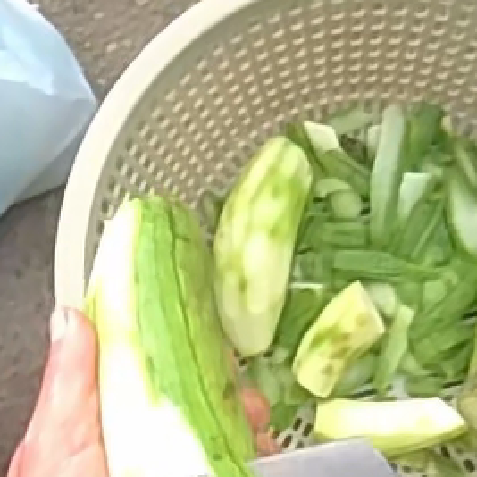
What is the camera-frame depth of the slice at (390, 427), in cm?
56.5
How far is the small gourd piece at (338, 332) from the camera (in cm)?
56.8
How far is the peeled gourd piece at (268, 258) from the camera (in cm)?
57.3
